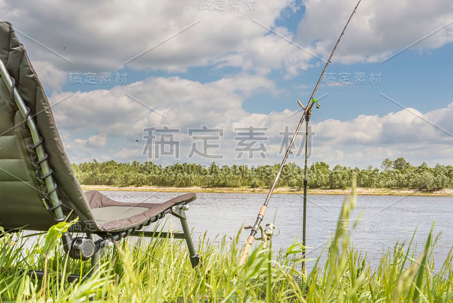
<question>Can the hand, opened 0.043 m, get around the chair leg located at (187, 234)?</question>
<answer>yep</answer>
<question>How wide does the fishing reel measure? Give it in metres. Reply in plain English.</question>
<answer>The width across the fishing reel works out to 0.12 m.</answer>
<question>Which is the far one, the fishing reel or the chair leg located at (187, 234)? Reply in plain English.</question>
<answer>Between the fishing reel and the chair leg located at (187, 234), the greater distance from the camera belongs to the chair leg.</answer>
